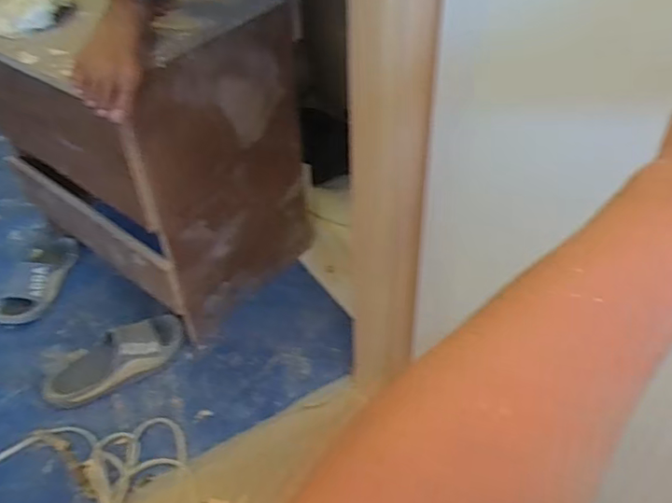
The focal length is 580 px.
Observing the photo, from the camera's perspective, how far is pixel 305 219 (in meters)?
1.322

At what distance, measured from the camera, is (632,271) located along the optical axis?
0.268 metres

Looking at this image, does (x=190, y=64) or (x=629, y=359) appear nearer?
(x=629, y=359)

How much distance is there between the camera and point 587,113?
622mm

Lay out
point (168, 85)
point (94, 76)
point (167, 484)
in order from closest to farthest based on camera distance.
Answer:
1. point (94, 76)
2. point (168, 85)
3. point (167, 484)

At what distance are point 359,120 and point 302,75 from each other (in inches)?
33.62

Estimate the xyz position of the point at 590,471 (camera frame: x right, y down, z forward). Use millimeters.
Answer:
(103, 90, 253)

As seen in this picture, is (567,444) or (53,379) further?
(53,379)

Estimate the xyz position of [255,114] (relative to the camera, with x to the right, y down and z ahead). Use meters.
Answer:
(-0.143, -0.242, 0.997)

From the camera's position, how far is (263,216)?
3.834 feet

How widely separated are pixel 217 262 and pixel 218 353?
0.607 ft

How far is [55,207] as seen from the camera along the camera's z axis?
1.343 m

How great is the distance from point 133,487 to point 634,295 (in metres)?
0.898

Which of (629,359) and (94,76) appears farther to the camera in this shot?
(94,76)

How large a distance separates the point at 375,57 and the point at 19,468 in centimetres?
88.8

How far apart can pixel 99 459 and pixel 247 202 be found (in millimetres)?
522

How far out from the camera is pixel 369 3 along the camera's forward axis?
595 mm

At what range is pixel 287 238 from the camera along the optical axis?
1.273 m

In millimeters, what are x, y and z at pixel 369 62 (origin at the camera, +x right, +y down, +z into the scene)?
(36, -211, 639)

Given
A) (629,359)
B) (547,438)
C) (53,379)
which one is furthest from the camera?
(53,379)

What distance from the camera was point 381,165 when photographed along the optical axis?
0.728 m

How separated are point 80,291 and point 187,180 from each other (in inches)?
20.62

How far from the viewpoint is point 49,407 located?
103.1cm
